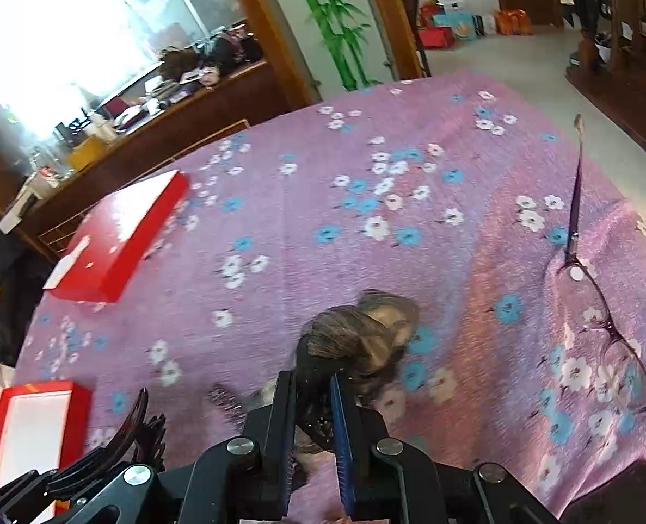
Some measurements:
Camera-to-point (237,352) range?
26.5 cm
What's the z-distance of point (72,364) from the camera?
33.5 cm
Estimate the camera's range to point (352,279).
27.6 cm
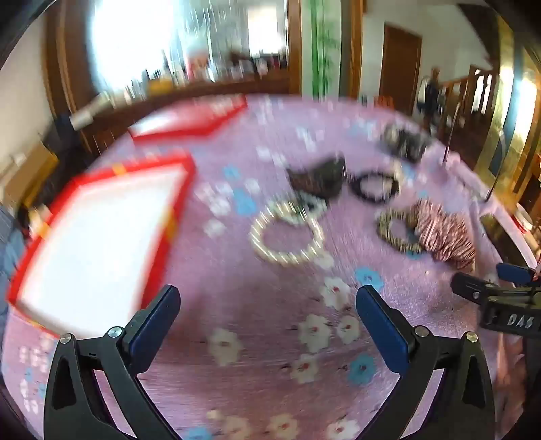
Camera-to-point (283,312) range?
13.9 cm
What's the z-distance of point (120,270) from the camera?
15.9 cm
Estimate the camera's range to point (247,331).
12.9 cm
